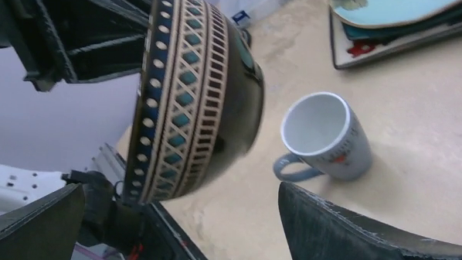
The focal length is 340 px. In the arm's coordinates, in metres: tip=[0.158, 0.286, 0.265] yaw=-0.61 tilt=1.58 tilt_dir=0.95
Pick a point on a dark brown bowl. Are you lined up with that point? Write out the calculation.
Dark brown bowl: at (201, 88)
Where the gripper would land if it went straight down: (178, 187)
Offset right in the image ~ 0.037 m
Offset up in the image ~ 0.012 m
Image right, in the arm's axes = (cos(yaw), sin(yaw)) = (cos(-0.61), sin(-0.61)) = (0.820, -0.573)
Image up, in the arm's axes = (-sin(yaw), cos(yaw)) = (0.573, 0.820)
Move = offset right * image right + offset up * image up = 0.037 * (0.820, -0.573) + 0.012 * (0.573, 0.820) = (0.037, -0.011) m
Goal = tip + move = (0.158, 0.286) + (0.037, -0.011) = (0.195, 0.275) m
Length of the move = sqrt(0.037**2 + (-0.011)**2) = 0.039 m
Lined up (within 0.02 m)? 0.039 >= 0.02, so no
